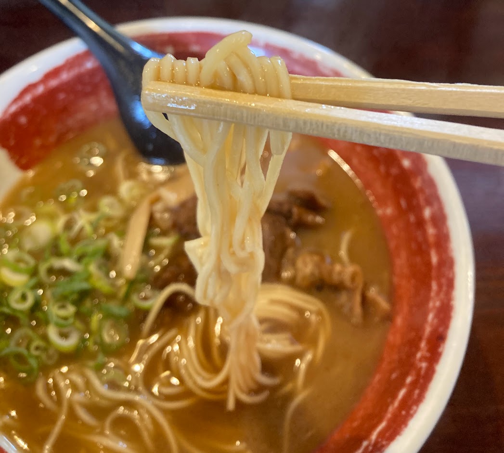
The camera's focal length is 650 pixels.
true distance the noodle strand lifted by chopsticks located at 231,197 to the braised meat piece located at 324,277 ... 2.9in
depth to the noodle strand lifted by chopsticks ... 7.8in
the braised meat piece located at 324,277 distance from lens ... 10.1in
